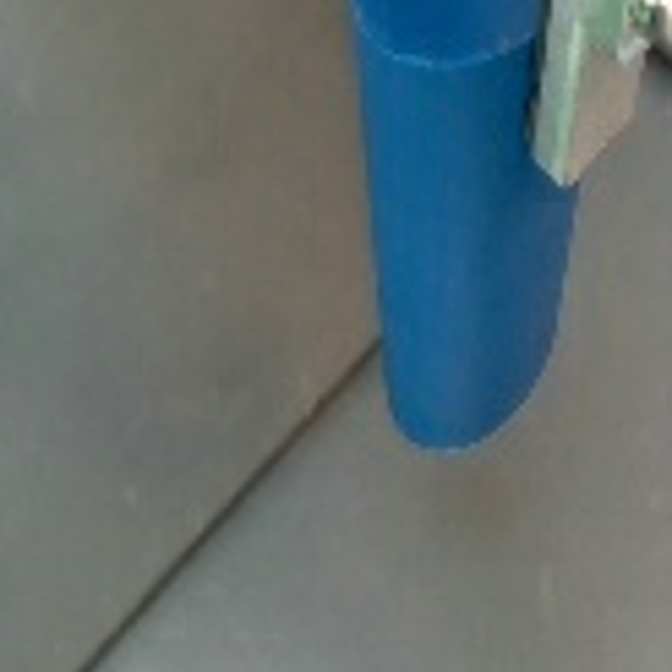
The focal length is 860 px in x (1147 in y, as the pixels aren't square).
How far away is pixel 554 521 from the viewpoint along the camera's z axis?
290mm

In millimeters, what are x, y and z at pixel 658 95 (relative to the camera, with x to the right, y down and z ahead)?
(142, -79, 359)

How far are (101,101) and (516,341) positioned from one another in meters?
0.155

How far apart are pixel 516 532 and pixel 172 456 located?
11.5 cm

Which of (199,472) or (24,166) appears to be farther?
(199,472)

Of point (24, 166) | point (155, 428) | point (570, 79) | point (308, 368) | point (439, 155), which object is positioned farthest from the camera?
point (308, 368)

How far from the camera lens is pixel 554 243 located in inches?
6.60

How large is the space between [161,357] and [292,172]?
0.064 metres

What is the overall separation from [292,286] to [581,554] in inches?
4.69

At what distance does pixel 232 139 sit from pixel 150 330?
0.178ft

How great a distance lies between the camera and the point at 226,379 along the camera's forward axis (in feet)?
0.972

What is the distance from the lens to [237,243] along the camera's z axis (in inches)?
11.57

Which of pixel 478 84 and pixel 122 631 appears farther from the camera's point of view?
pixel 122 631

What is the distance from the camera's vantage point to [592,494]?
0.956 feet

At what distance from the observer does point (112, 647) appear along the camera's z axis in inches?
11.51

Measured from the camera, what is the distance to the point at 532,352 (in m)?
0.193

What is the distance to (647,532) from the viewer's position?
0.930 feet

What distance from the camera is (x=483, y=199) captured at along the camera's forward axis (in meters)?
0.146

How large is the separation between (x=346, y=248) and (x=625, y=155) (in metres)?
0.128

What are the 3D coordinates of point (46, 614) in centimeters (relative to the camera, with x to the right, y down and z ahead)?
(-8.7, 6.3, 27.9)

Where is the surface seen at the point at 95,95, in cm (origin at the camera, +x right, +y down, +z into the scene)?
(-7.4, -5.7, 27.1)

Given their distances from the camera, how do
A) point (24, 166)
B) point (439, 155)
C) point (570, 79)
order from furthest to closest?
point (24, 166) → point (439, 155) → point (570, 79)

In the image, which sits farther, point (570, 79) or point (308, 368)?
point (308, 368)
